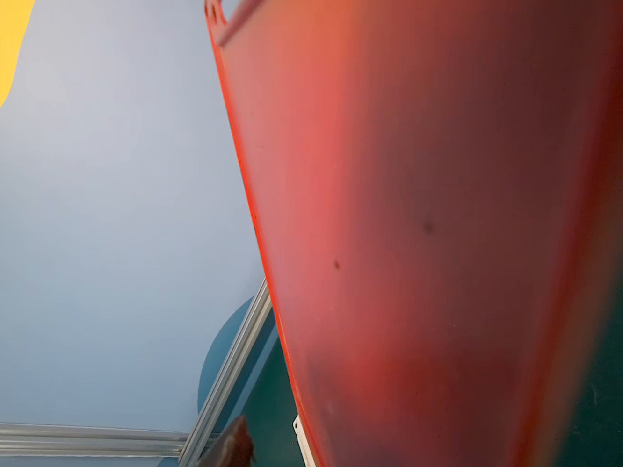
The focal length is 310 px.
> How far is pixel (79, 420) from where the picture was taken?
around 58.9 centimetres
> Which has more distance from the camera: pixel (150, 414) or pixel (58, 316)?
pixel (150, 414)
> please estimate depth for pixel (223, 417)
around 67.4 centimetres
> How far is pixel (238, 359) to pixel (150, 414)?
around 20.4 centimetres
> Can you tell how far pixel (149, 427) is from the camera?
around 65.3 centimetres
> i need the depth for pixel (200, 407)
around 68.3 centimetres
